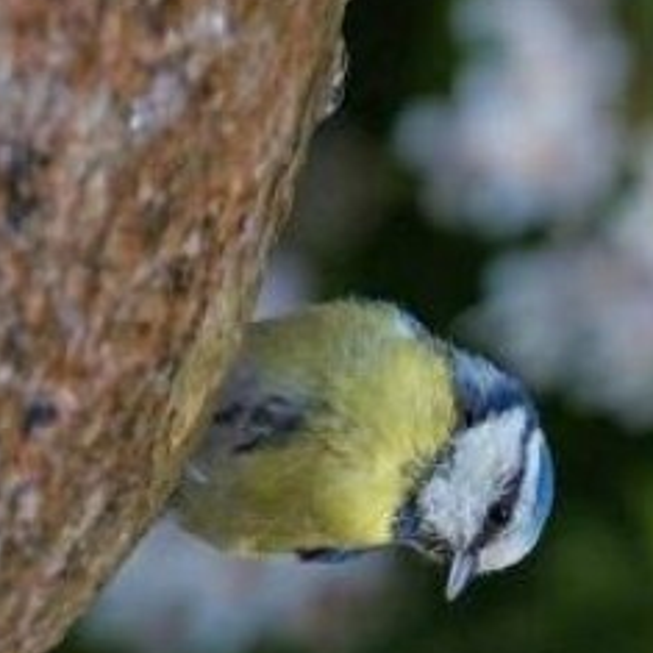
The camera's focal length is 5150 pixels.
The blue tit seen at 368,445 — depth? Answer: ~77.9 cm.
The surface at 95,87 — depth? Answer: ~65.4 cm.
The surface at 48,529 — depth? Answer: ~68.9 cm.
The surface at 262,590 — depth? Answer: ~116.1 cm.
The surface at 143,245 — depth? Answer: ~67.2 cm.
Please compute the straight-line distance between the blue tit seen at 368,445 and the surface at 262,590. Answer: ~38.5 cm.
